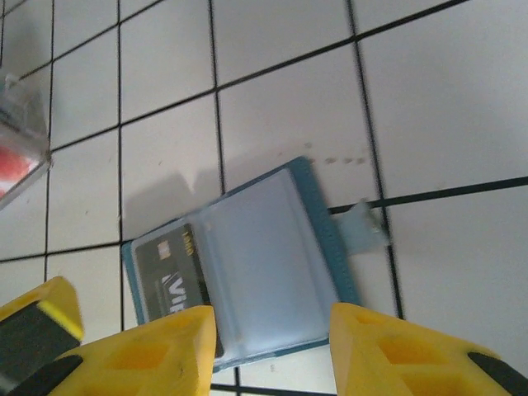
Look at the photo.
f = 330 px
Query: State the distance between the gripper fingertips and the dark credit card.
Result: 14.4 cm.
